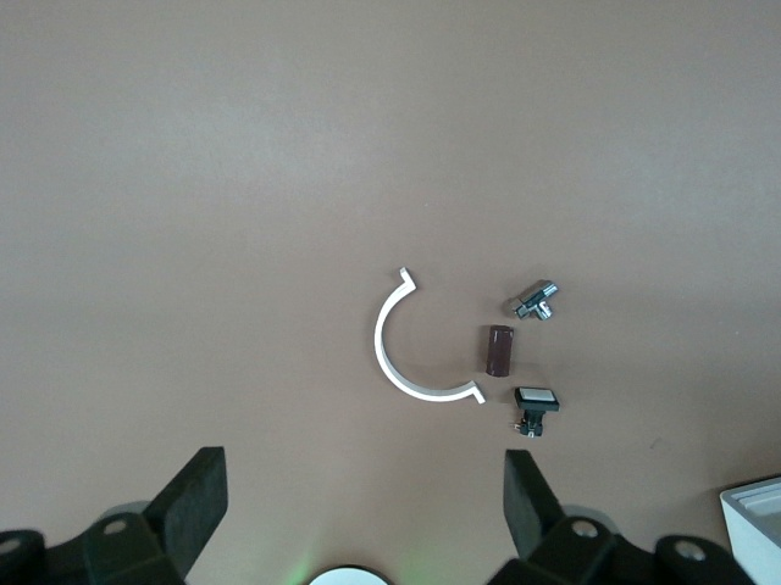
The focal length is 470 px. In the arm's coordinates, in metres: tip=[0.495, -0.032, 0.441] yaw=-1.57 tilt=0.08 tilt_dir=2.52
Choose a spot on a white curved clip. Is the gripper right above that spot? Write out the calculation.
White curved clip: at (408, 287)
Going straight down, the gripper lands at: (401, 296)
Offset right in the picture ≈ 0.008 m
Offset up in the picture ≈ 0.012 m
Picture right, in the arm's axes = (cos(yaw), sin(yaw)) = (cos(-1.57), sin(-1.57)) = (0.001, -1.000)
Picture up, in the arm's axes = (-sin(yaw), cos(yaw)) = (1.000, 0.001)
Move = offset right × picture right + offset up × picture up = 0.008 × (0.001, -1.000) + 0.012 × (1.000, 0.001) = (0.012, -0.008) m
Goal = tip + move = (0.495, -0.032) + (0.012, -0.008) = (0.507, -0.040) m
Length of the move = √(0.012² + (-0.008)²) = 0.014 m
Lined up (within 0.02 m)? 0.014 < 0.02, so yes
